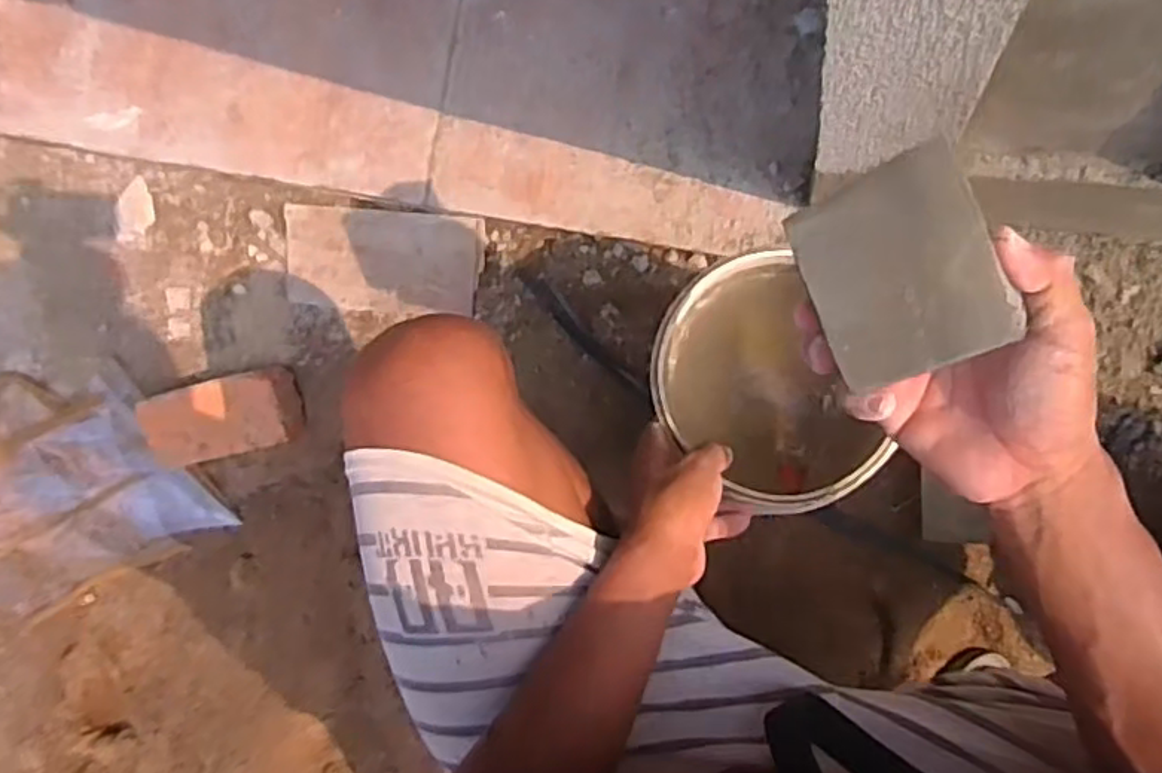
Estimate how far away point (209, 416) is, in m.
0.883
